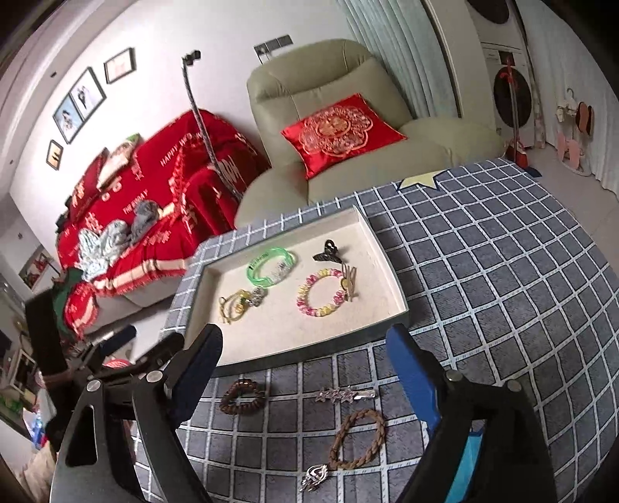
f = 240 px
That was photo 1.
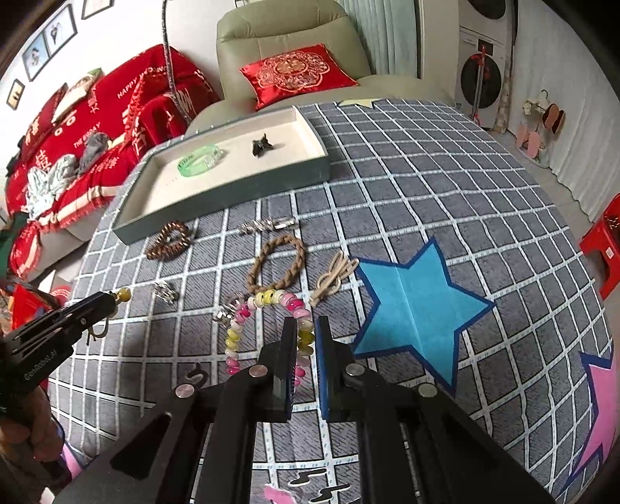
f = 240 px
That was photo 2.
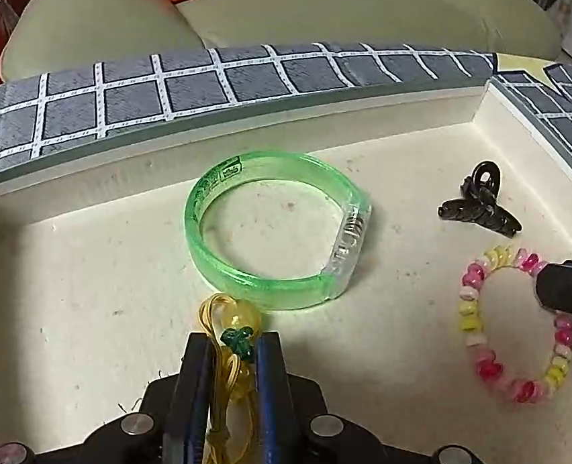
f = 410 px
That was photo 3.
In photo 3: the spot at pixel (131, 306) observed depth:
14.4 cm.
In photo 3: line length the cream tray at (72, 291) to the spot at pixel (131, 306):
2.6 cm.
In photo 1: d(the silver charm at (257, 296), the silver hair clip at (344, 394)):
19.1 cm.
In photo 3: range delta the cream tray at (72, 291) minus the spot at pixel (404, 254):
-2.8 cm.
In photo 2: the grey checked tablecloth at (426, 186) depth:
23.9 cm.
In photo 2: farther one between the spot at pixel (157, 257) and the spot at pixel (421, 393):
The spot at pixel (157, 257).
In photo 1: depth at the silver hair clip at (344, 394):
20.1 cm.
